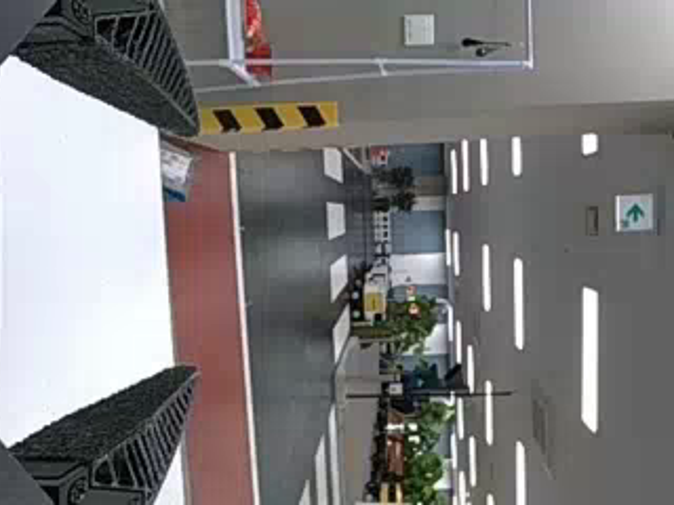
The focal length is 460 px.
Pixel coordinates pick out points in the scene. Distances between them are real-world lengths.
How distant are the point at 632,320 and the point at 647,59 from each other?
2.045m

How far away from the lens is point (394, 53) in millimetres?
1912

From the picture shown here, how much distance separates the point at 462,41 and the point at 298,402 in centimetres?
371.0

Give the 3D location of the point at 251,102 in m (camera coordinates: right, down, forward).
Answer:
(-0.364, -0.653, 2.010)

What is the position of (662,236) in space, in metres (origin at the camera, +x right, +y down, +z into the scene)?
(2.045, -0.099, 2.671)

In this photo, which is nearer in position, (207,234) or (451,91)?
(451,91)

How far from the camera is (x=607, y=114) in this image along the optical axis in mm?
1994

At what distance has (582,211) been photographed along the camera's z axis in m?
3.922

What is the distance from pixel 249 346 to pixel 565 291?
3.127 metres

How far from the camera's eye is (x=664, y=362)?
2.691 m

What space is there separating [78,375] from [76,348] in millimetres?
23

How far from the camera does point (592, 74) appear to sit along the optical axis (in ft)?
5.858

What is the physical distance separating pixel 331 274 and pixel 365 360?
3.310m

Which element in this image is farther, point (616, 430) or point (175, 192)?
point (616, 430)

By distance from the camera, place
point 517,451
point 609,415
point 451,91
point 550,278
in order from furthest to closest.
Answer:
point 517,451
point 550,278
point 609,415
point 451,91

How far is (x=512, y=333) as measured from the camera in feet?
21.748

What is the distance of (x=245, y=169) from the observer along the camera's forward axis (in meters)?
3.332

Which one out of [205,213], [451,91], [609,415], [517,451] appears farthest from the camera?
[517,451]

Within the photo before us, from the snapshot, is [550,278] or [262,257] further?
[550,278]

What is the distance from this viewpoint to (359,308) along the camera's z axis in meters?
9.069

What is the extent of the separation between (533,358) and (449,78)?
4.734 m

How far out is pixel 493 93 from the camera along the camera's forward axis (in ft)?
6.093

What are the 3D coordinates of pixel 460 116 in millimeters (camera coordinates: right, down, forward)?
(545, -600, 1965)
